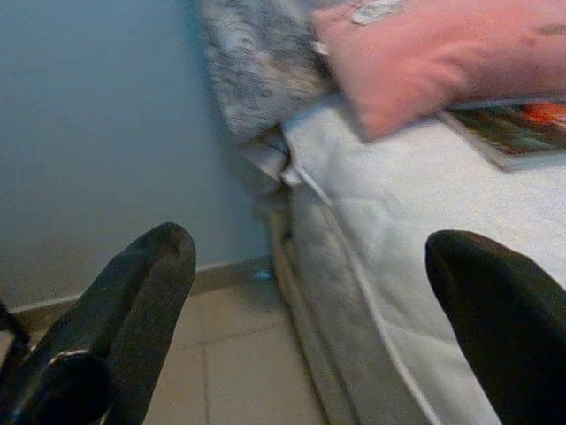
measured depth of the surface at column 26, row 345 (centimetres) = 99.3
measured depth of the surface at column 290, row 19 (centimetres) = 61.2
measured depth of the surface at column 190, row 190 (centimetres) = 90.9
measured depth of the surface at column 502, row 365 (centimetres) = 7.2
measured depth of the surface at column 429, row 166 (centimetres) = 42.5
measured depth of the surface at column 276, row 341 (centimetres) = 96.2
